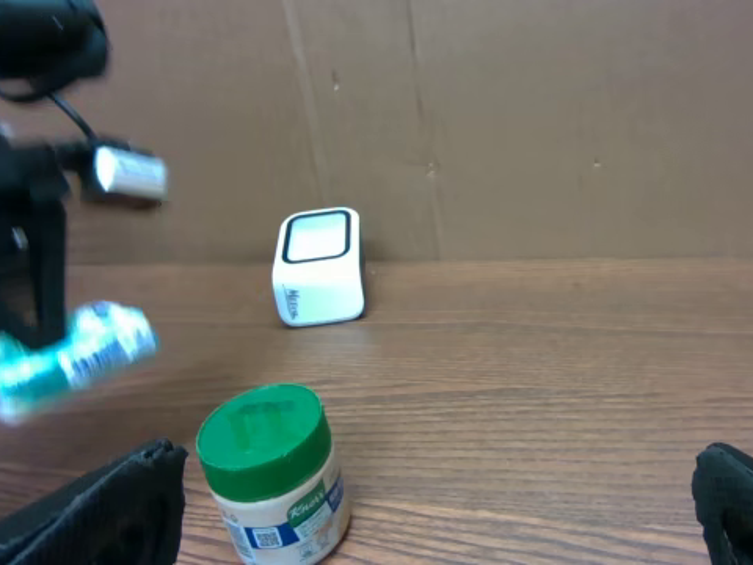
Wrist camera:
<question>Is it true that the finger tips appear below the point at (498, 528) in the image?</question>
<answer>No.</answer>
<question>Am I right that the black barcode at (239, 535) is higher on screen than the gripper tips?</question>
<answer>No.</answer>
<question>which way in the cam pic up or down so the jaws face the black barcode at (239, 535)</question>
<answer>Down.</answer>
